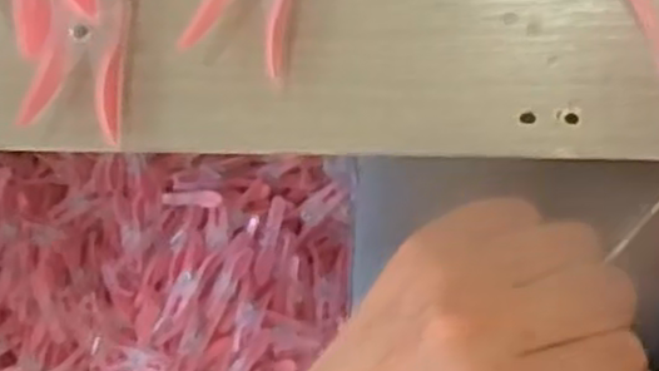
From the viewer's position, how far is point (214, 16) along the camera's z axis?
1.005 ft

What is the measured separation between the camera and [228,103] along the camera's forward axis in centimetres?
31.5

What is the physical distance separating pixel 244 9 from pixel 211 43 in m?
0.018

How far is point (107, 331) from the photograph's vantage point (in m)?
0.867

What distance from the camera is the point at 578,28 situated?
27.9cm

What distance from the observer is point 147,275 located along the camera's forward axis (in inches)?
33.98

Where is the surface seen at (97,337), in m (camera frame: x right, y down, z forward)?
(-0.208, 0.138, 0.873)

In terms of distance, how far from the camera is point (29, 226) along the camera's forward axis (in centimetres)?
91.3

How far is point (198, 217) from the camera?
33.46 inches

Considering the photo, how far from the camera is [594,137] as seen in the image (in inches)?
10.83

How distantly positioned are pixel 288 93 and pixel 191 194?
54.6 cm

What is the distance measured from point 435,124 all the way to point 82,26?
12.6cm

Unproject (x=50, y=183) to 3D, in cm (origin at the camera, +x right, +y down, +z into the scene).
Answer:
(-26.8, -0.4, 93.4)

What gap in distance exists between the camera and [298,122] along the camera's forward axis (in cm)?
30.9

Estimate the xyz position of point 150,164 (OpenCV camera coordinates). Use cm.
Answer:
(-15.9, -2.0, 85.2)

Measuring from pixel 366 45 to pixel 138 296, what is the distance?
60.8 cm

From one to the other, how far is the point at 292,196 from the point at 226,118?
512 millimetres

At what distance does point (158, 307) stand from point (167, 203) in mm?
94
